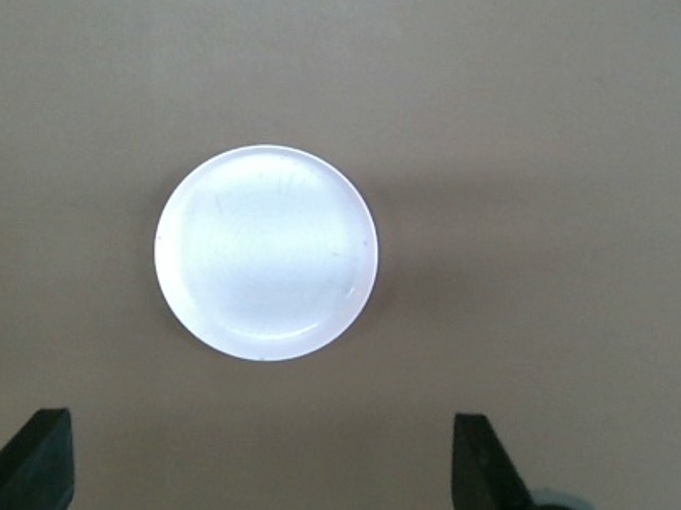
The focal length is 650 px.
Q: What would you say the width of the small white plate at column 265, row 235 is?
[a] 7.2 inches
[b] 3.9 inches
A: a
